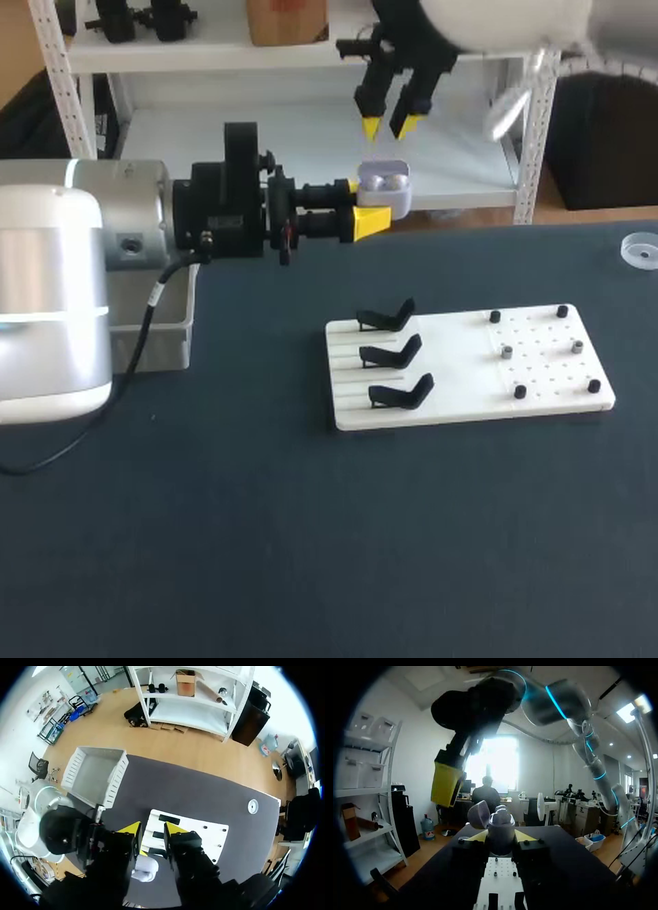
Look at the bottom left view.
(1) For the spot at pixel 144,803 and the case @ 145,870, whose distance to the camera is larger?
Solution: spot at pixel 144,803
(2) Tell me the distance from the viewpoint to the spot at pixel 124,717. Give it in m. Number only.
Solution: 1.645
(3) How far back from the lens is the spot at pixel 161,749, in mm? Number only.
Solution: 1302
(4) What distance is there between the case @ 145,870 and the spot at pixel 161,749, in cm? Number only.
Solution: 132.7
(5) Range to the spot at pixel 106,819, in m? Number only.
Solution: 0.384
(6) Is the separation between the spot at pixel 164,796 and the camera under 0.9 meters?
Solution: yes
